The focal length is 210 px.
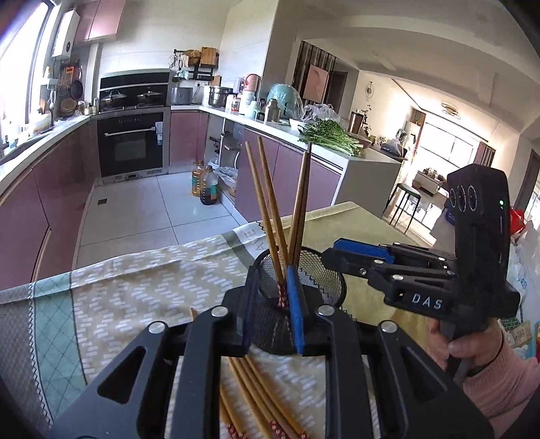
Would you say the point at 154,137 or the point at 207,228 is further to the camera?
the point at 154,137

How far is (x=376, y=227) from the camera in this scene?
461 millimetres

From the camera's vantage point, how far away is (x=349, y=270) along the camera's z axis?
0.147 m

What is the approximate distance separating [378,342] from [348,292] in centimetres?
24.6

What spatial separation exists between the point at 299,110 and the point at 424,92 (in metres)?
4.540

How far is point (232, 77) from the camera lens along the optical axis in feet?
6.199

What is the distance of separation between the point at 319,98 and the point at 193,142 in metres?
2.545

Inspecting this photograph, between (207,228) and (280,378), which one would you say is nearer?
(280,378)

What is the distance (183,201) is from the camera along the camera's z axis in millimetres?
1753

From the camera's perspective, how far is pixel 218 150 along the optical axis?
1.760m

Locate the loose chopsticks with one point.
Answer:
(250,398)

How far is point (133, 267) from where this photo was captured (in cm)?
23.3

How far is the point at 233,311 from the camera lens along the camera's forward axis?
7.9 centimetres

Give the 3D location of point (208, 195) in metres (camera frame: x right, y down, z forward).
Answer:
(-0.555, -0.203, 1.751)

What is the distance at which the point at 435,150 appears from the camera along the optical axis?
15.534ft

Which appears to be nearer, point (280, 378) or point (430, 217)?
point (280, 378)

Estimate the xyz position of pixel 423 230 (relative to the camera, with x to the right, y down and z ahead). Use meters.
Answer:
(2.641, 0.212, 2.911)

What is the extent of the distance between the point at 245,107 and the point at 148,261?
5.403 ft
